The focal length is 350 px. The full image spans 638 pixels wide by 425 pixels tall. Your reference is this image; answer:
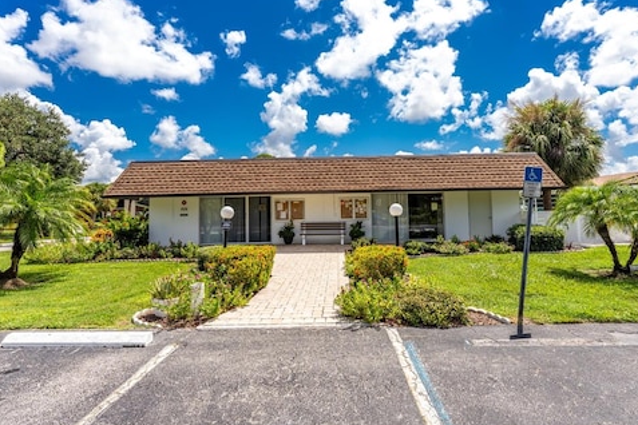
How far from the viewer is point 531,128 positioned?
22925mm

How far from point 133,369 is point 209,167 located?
13.6 m

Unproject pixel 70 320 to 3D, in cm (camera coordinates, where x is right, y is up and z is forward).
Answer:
(-432, -185, 659)

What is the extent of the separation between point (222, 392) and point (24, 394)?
84.3 inches

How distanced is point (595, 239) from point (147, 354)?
1835 centimetres

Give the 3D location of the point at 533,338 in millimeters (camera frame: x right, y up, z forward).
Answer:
(3219, -1879, 5285)

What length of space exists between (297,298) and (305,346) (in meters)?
2.76

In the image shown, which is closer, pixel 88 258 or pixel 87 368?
pixel 87 368

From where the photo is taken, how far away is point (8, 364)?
4.99 metres

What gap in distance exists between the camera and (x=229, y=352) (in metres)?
5.18

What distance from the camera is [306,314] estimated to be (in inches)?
268

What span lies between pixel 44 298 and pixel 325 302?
6.45 meters

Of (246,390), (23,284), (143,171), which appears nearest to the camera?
(246,390)

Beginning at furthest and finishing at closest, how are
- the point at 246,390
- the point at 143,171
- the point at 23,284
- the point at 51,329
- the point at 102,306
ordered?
the point at 143,171, the point at 23,284, the point at 102,306, the point at 51,329, the point at 246,390

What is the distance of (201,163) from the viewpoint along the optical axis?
689 inches

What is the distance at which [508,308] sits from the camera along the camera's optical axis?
6.70 metres

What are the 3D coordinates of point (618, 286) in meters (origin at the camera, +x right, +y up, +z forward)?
(7.18, -1.76, 8.24)

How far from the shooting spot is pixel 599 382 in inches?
156

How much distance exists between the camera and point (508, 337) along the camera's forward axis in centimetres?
535

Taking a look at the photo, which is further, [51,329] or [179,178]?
[179,178]

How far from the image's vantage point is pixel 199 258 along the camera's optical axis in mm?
12372

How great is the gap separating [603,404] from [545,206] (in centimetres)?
1623

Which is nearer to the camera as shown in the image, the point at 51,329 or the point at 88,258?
the point at 51,329
